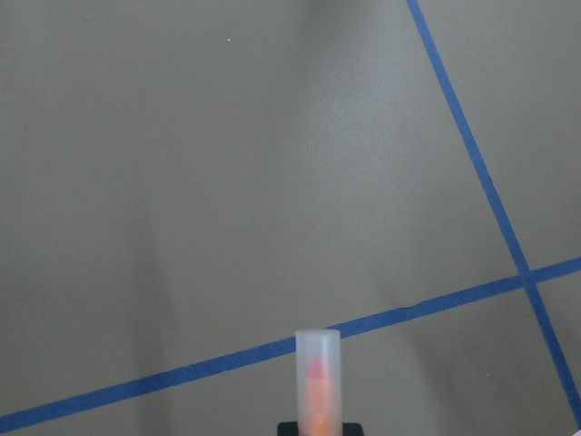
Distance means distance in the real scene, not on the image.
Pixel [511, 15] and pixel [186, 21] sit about 30 cm from each other.
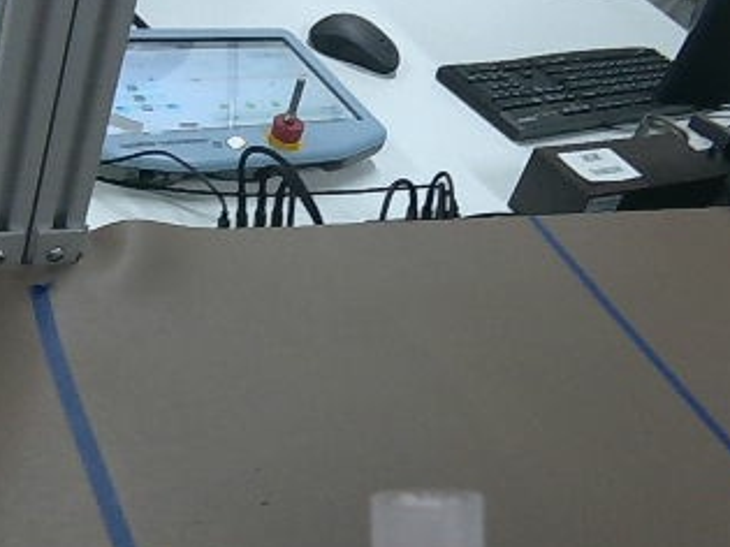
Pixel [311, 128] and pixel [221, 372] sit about 43 cm from each other.
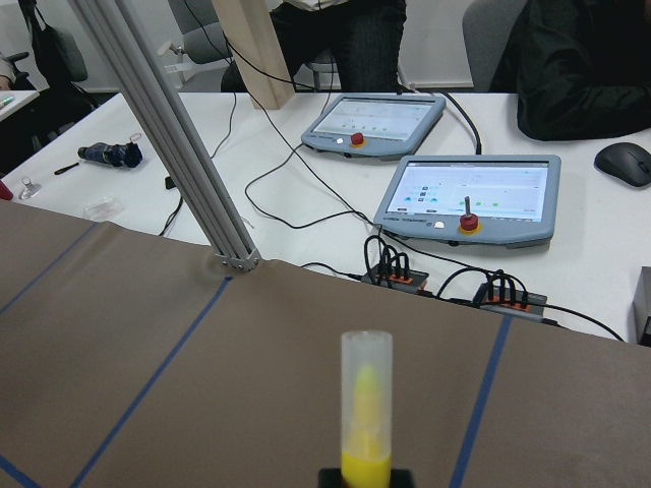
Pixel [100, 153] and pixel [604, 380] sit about 134 cm from each other.
